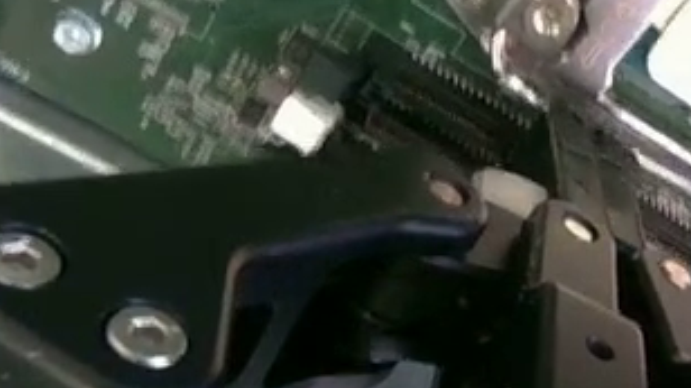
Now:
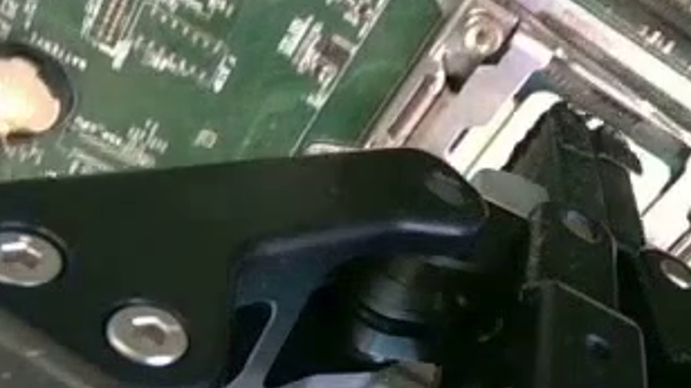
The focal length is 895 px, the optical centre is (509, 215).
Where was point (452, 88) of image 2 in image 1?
out of view
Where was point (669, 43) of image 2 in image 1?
out of view
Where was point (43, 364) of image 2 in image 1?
on the gripper
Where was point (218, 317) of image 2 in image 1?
on the gripper
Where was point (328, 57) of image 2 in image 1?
out of view
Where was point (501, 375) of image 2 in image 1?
on the gripper
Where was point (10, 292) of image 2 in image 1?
on the gripper
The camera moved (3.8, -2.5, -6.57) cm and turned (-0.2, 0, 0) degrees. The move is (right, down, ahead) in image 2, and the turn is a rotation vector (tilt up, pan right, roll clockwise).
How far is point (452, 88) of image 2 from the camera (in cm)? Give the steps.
Match in image 1: out of view, so can't triangulate
Depth ≈ 19.5 cm
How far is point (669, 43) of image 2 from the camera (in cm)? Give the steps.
Match in image 1: out of view, so can't triangulate
Depth ≈ 19.1 cm
